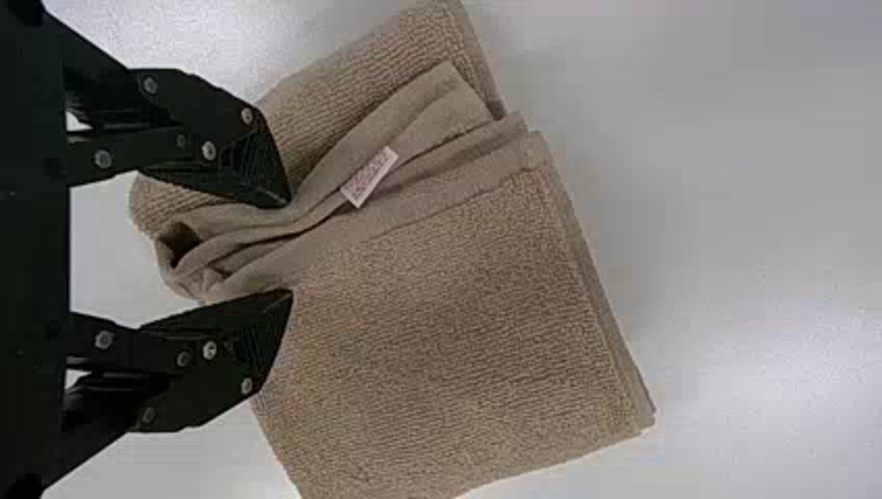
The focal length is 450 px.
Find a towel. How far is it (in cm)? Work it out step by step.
Location: (448, 331)
Opposite edges: (277, 83), (514, 472)
Size in the image = sqrt((514 - 277)^2 + (472 - 83)^2) = 456 px
Physical size: about 21.6 cm
Depth = focal length * physical size / size in the image = 450 * 21.6 / 456 = 21.3 cm
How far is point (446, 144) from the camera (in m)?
0.197
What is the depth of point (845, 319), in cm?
24.2
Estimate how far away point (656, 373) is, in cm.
25.3
